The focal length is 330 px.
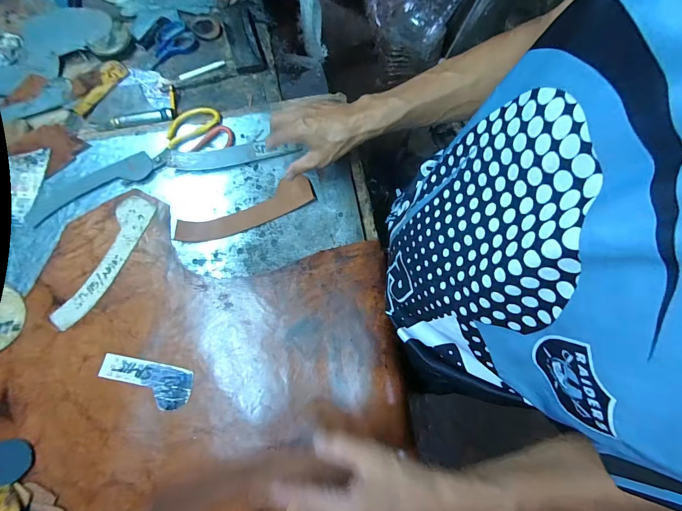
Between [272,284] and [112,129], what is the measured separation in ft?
1.279

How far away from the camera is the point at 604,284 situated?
0.183m

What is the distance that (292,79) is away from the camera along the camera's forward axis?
3.412 ft

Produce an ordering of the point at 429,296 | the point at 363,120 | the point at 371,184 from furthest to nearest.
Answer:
the point at 371,184 → the point at 363,120 → the point at 429,296

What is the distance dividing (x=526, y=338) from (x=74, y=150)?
0.681 metres

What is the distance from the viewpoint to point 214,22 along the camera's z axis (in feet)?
2.111

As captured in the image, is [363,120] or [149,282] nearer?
[363,120]

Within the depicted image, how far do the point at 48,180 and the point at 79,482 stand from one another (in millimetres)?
435

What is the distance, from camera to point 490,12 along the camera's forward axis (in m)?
1.473

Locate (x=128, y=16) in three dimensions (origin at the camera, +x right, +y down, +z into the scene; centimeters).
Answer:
(-42.7, -48.0, 66.0)

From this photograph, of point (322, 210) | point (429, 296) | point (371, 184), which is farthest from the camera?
point (371, 184)

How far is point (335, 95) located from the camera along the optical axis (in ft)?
1.845

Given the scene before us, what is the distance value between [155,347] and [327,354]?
0.765 feet

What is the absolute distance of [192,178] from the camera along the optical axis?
524 millimetres

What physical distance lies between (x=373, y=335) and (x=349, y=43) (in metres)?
1.730

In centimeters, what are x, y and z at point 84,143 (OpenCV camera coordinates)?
(-41.8, -18.2, 53.6)

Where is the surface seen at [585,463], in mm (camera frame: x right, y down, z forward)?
(225, 192, 303)

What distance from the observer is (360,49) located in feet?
5.578

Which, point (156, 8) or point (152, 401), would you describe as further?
point (156, 8)

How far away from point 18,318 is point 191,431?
0.294 metres

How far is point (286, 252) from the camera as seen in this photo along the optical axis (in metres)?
0.491

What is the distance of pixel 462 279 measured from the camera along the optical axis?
0.951ft
